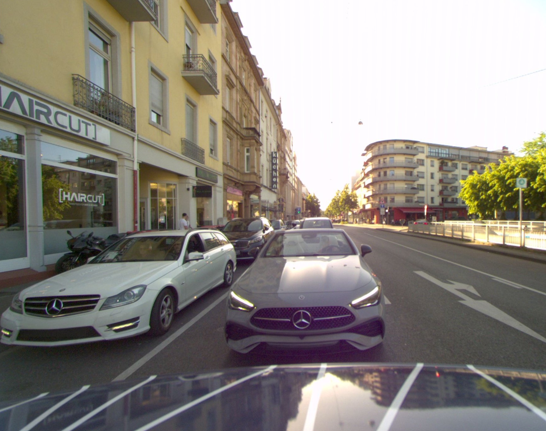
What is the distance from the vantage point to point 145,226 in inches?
579

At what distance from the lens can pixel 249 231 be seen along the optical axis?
36.7 feet

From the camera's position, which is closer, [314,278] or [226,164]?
[314,278]

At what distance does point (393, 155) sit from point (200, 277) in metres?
60.3

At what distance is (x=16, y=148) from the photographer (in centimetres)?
782

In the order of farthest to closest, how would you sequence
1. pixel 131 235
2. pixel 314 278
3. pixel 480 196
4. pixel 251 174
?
pixel 480 196, pixel 251 174, pixel 131 235, pixel 314 278

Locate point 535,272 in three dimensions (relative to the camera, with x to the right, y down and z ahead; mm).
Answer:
(8029, 1749, 7388)

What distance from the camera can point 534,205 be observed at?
2361 cm

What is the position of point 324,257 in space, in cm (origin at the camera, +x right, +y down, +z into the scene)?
(96, 76, 507)

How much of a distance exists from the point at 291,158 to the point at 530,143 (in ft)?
141

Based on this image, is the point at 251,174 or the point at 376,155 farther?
the point at 376,155

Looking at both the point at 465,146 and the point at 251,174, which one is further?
the point at 465,146

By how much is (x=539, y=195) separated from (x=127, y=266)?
34.7 metres

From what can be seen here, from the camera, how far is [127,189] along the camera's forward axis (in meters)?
11.0

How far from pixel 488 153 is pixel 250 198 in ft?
225

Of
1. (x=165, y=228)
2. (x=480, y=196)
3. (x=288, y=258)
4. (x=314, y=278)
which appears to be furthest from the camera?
(x=480, y=196)

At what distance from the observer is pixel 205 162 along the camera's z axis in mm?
17321

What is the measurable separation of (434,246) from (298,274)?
46.5 feet

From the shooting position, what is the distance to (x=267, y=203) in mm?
31764

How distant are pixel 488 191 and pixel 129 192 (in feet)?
107

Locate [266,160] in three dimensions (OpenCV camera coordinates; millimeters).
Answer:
(-441, -6520, 34729)

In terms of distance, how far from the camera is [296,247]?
548 centimetres

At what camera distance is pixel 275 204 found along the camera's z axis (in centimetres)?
3956
